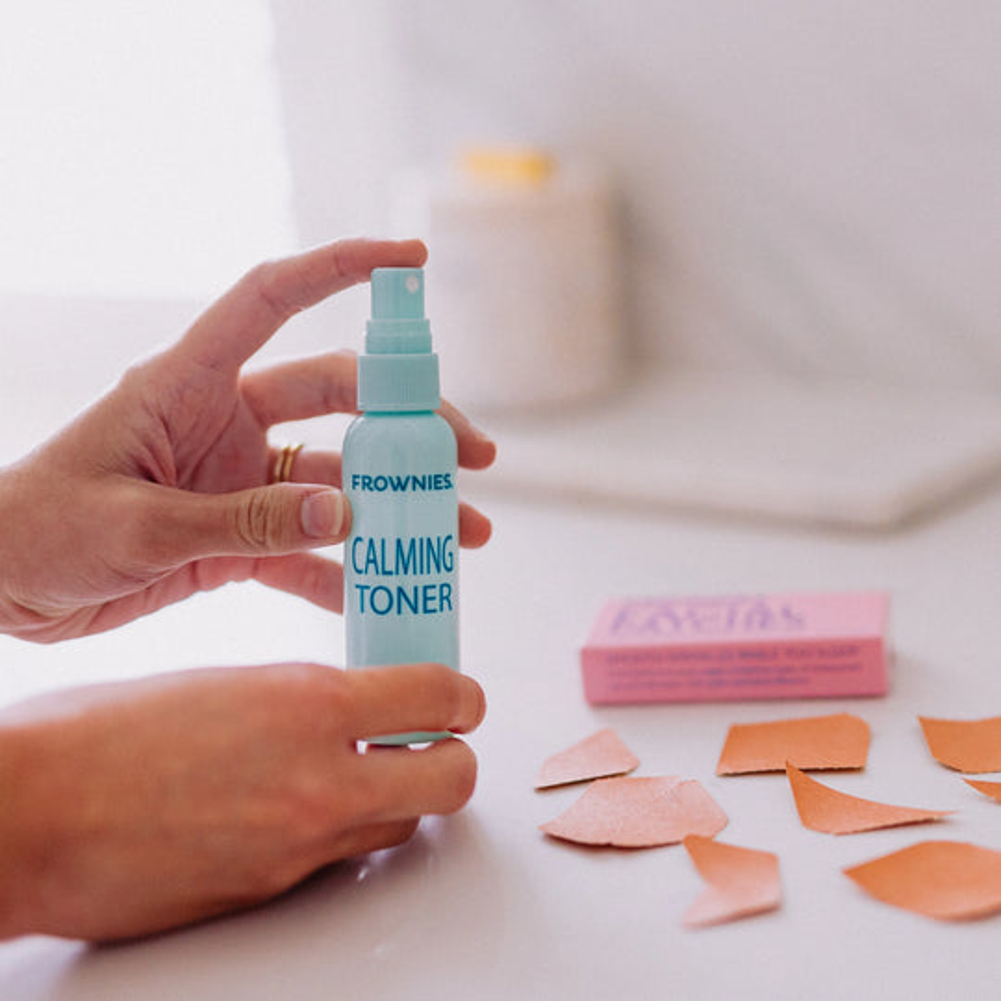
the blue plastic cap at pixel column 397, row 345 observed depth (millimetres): 632
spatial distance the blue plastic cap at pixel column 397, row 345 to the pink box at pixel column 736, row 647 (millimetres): 160
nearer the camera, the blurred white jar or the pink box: pink box
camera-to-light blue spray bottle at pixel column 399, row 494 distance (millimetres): 626
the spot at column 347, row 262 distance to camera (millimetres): 668
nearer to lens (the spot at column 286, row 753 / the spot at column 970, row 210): spot at column 286, row 753
